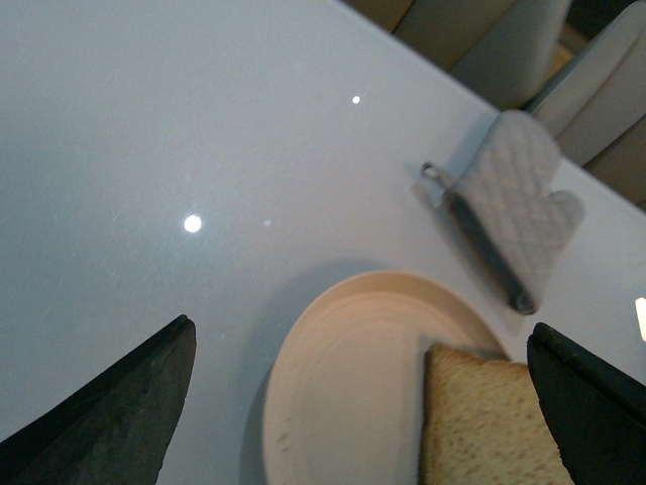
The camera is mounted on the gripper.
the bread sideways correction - 0.10 m right
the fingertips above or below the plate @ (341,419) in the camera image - above
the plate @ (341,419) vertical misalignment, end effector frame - 0.17 m down
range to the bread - 0.28 m
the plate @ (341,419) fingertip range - 0.19 m
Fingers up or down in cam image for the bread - down
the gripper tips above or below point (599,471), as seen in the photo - above
